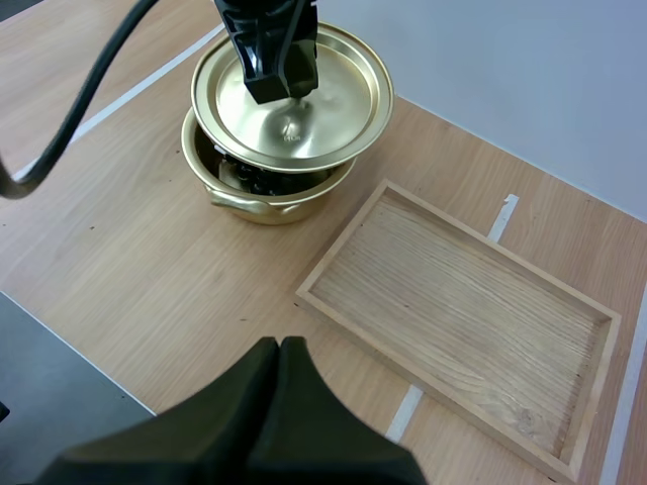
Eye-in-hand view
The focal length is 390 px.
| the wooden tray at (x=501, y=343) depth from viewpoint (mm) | 357 |
